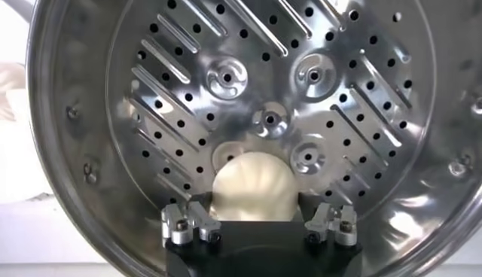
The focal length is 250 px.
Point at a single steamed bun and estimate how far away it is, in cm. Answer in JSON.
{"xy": [252, 187], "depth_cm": 22.8}
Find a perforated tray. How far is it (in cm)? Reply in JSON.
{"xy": [227, 79], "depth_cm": 21.2}
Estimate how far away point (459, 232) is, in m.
0.170
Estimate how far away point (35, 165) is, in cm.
38.1
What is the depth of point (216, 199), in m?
0.234
